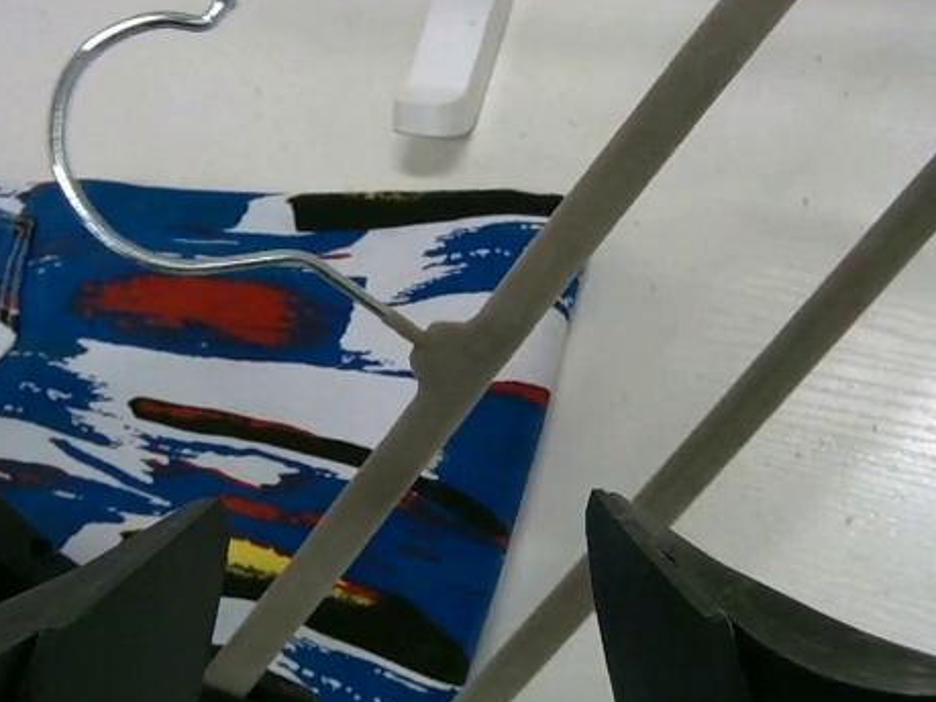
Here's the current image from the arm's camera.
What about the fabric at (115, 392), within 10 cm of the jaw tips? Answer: No.
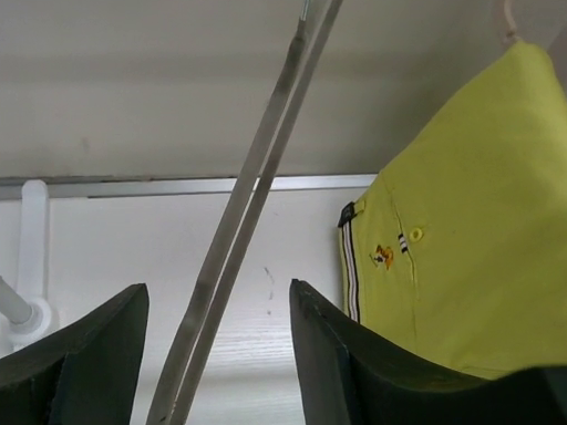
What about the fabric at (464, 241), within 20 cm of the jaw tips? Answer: No.
